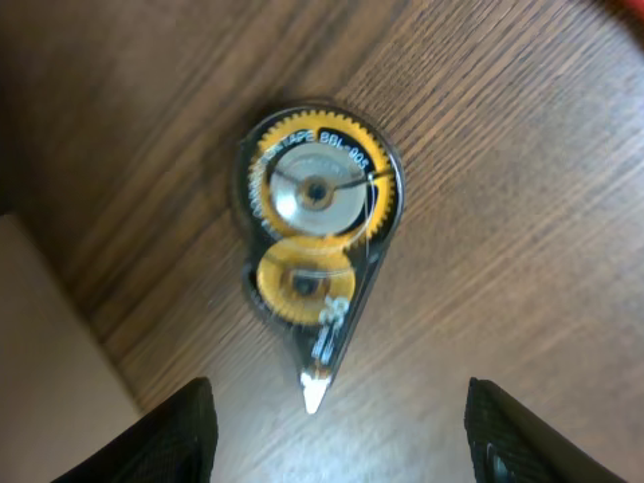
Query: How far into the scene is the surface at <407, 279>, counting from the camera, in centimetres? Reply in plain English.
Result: The depth of the surface at <407, 279> is 13.7 cm.
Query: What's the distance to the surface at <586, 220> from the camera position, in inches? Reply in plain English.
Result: Looking through the camera, the surface at <586, 220> is about 4.8 in away.
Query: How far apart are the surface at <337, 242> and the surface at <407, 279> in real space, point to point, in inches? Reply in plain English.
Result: In the real scene, the surface at <337, 242> and the surface at <407, 279> are separated by 1.1 in, point to point.
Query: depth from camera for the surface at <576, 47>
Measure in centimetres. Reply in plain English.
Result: Seen from the camera, the surface at <576, 47> lies at a depth of 10.5 cm.
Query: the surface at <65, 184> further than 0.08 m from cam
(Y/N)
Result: Y
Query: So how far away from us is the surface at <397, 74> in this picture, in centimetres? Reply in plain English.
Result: From the lens, the surface at <397, 74> is about 11.4 cm away.
